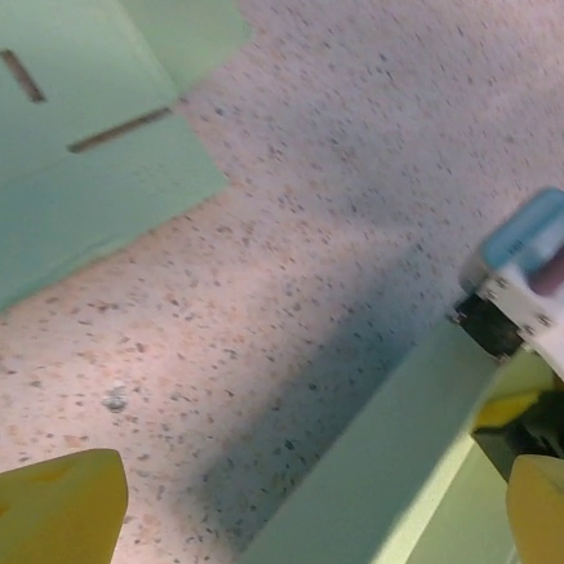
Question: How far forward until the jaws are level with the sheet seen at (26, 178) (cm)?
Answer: 9.9 centimeters

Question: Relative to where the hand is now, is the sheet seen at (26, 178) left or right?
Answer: Left

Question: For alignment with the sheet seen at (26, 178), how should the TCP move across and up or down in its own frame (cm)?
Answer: Left 9.9 centimeters; up 3.1 centimeters

